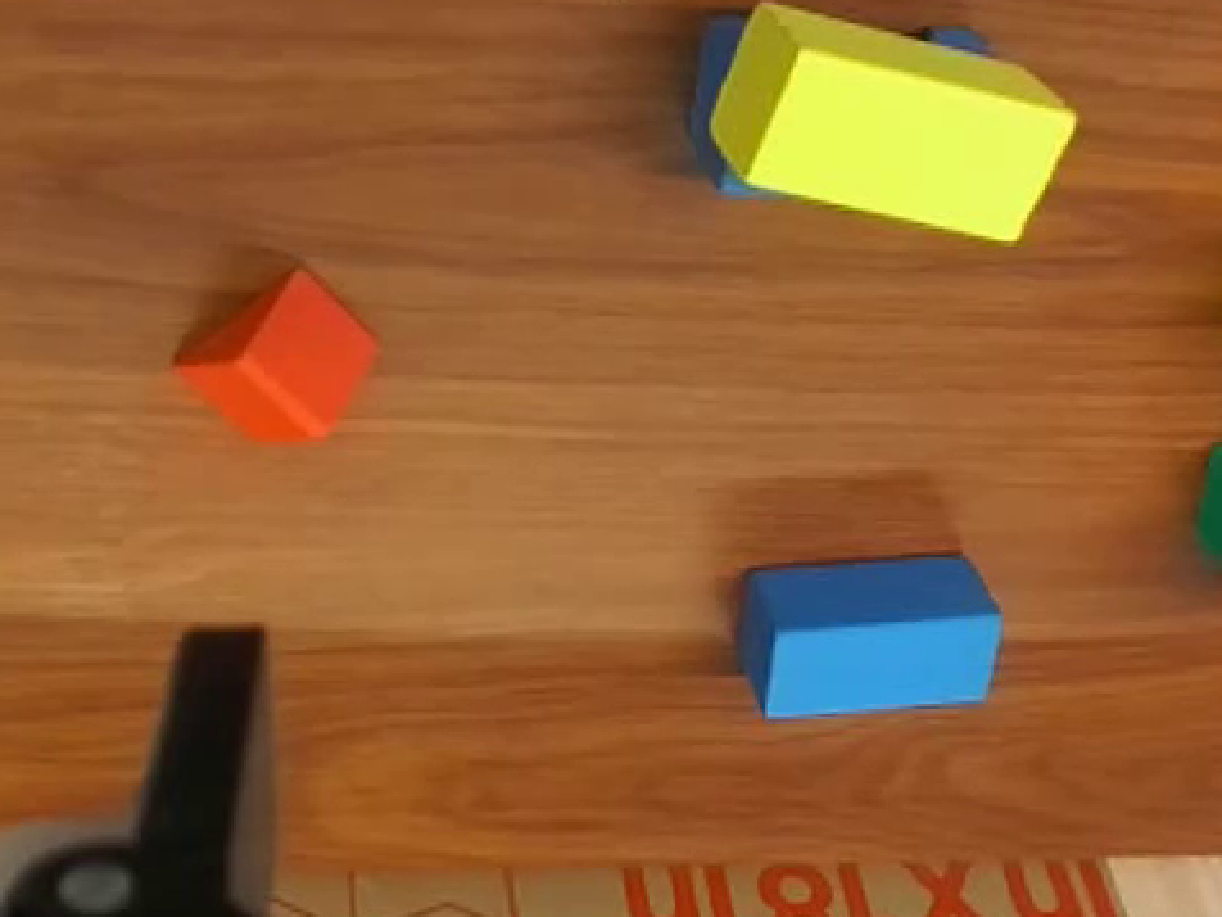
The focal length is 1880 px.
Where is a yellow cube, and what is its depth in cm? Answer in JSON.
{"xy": [874, 122], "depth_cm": 36.6}
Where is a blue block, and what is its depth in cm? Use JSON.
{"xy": [863, 635], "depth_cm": 49.4}
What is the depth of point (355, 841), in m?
0.545
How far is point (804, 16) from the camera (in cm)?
37.6
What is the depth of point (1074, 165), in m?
0.446
